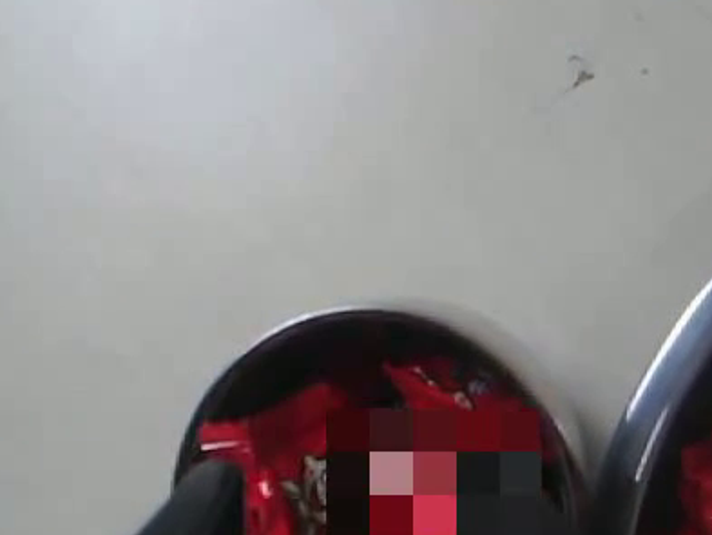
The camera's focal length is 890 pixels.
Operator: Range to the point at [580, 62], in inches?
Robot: 8.8 inches
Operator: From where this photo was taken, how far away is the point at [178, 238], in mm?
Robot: 240 millimetres
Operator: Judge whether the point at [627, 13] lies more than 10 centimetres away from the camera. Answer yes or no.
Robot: yes
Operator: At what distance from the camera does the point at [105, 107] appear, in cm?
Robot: 24.8 centimetres
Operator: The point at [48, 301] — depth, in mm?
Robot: 246 millimetres
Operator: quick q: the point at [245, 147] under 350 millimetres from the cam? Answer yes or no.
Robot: yes
